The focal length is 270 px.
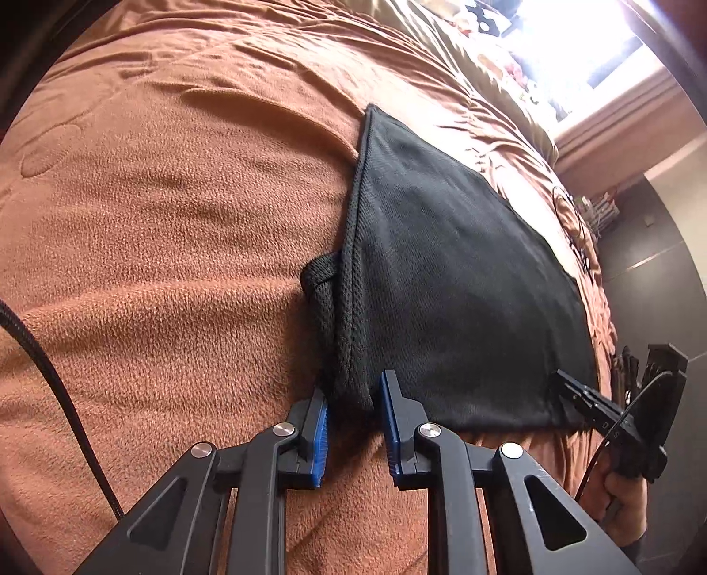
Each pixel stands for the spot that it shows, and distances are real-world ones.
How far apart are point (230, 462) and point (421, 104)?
0.497 meters

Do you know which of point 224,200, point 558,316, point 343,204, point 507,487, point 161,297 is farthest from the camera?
point 558,316

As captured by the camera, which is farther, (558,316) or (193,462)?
(558,316)

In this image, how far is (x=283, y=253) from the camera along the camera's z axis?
0.126 meters

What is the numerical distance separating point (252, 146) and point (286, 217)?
0.191 feet

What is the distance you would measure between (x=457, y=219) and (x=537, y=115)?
1669 millimetres

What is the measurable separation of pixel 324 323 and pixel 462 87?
27.42 inches

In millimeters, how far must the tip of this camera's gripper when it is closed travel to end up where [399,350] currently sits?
26

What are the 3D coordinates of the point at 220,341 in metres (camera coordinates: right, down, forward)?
(-0.053, 0.014, 0.097)

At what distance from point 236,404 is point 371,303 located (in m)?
0.076

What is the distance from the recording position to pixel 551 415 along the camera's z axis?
0.639 feet

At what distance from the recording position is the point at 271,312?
11.1 cm

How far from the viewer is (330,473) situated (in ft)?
0.324

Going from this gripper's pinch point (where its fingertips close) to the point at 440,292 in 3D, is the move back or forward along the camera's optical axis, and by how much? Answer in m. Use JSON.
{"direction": "forward", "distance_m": 0.031}

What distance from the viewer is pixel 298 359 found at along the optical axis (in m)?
0.111

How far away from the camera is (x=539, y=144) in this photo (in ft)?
2.622

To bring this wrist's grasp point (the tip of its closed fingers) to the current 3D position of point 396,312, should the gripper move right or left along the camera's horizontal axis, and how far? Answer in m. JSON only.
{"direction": "right", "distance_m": 0.021}

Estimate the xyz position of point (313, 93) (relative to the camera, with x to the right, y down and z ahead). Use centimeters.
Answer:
(-3.9, -20.1, 19.7)

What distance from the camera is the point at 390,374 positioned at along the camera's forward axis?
11.0 centimetres

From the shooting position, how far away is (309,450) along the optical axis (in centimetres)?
7.1

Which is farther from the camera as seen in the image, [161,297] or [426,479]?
[161,297]

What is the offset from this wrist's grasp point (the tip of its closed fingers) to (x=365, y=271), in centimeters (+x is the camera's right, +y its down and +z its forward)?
(0.5, -5.2, 0.2)

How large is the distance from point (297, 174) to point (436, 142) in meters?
0.248

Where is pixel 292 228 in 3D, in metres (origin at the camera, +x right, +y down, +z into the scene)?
(-0.032, -0.039, 0.132)

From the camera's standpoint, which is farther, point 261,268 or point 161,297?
point 261,268

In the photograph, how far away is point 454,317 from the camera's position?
16.1cm

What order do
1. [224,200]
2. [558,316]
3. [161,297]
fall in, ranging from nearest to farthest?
[161,297]
[224,200]
[558,316]
